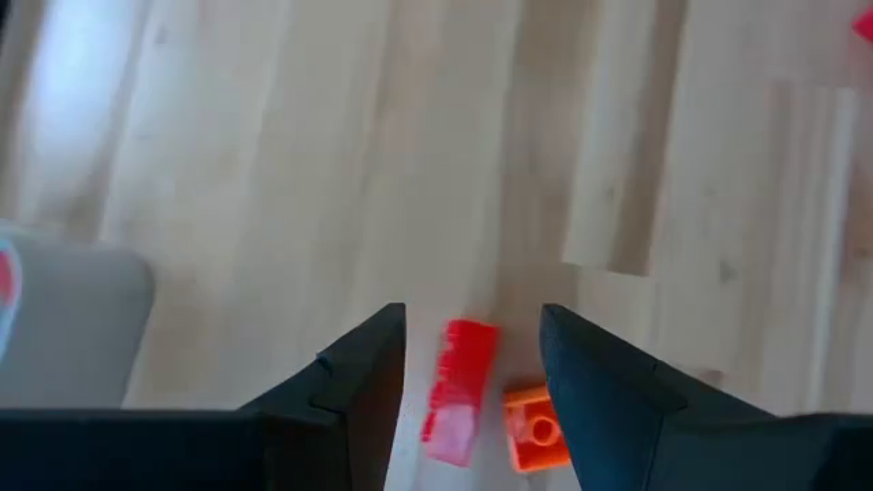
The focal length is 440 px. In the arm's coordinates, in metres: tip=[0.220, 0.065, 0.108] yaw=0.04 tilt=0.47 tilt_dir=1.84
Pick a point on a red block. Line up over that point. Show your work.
Red block: pixel (450, 430)
Spot straight below the gripper: (487, 312)
Gap right in the picture ≈ -0.019 m
Gap up in the picture ≈ -0.056 m
Picture right, in the arm's axes = (cos(yaw), sin(yaw)) = (cos(0.04), sin(0.04)) = (0.999, 0.040)
Picture up, in the arm's axes = (-sin(yaw), cos(yaw)) = (-0.040, 0.999)
Move = gap right · picture right + gap up · picture up = -0.019 · (0.999, 0.040) + (-0.056) · (-0.040, 0.999) = (-0.017, -0.057) m
New position = tip + move = (0.220, 0.065) + (-0.017, -0.057) = (0.203, 0.008) m
Distance to move = √((-0.017)² + (-0.057)²) = 0.059 m
Lined up already (within 0.02 m)? 0.059 ≥ 0.02, so no
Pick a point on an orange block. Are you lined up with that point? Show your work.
Orange block: pixel (538, 445)
Spot straight below the gripper: (487, 312)
Gap right in the picture ≈ 0.023 m
Gap up in the picture ≈ -0.063 m
Picture right, in the arm's axes = (cos(yaw), sin(yaw)) = (cos(0.04), sin(0.04)) = (0.999, 0.040)
Picture up, in the arm's axes = (-sin(yaw), cos(yaw)) = (-0.040, 0.999)
Move = gap right · picture right + gap up · picture up = 0.023 · (0.999, 0.040) + (-0.063) · (-0.040, 0.999) = (0.025, -0.062) m
New position = tip + move = (0.220, 0.065) + (0.025, -0.062) = (0.245, 0.003) m
Distance to move = √(0.025² + (-0.062)²) = 0.067 m
Lined up (within 0.02 m)? 0.067 ≥ 0.02, so no
